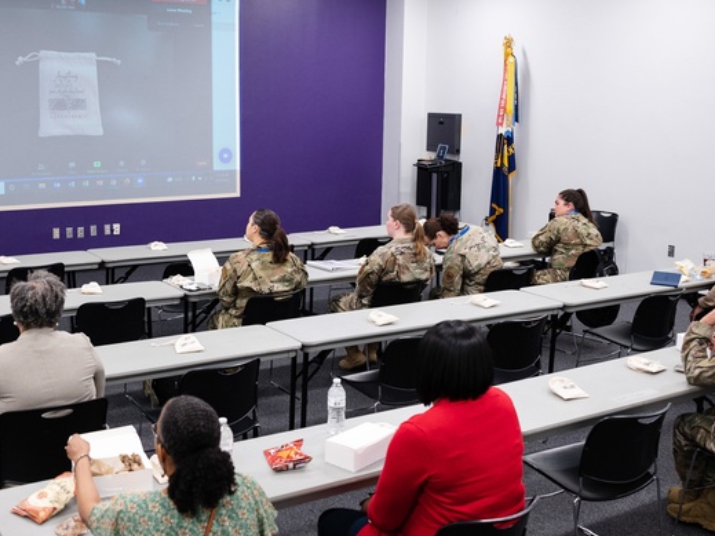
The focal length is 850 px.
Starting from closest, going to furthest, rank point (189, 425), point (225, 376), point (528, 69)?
point (189, 425) → point (225, 376) → point (528, 69)

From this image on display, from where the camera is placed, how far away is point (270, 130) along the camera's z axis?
10.4m

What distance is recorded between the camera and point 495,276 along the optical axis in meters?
6.07

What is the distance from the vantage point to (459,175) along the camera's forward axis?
10.8m

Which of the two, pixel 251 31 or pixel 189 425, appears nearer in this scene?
pixel 189 425

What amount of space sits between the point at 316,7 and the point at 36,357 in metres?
8.20

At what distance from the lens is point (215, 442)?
206 cm

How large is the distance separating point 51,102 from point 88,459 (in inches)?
278

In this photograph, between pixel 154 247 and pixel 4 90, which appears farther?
pixel 4 90

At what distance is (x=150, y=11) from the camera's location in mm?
9181

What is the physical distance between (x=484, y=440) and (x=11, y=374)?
5.72ft

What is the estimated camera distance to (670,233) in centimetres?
870

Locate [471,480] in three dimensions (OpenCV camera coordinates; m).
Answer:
(0.33, 0.62, 2.56)

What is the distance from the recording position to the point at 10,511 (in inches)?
99.4

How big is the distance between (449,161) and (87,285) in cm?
622

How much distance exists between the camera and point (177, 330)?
706 cm

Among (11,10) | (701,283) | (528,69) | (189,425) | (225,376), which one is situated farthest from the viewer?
(528,69)

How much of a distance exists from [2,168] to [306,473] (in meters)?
6.89

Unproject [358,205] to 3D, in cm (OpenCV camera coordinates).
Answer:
(1, -84, 1149)

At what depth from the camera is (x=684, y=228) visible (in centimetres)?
857

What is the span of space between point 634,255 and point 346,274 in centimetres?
401

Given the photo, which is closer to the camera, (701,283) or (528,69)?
(701,283)

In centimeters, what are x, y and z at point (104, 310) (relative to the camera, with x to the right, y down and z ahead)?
(-146, 25, 479)
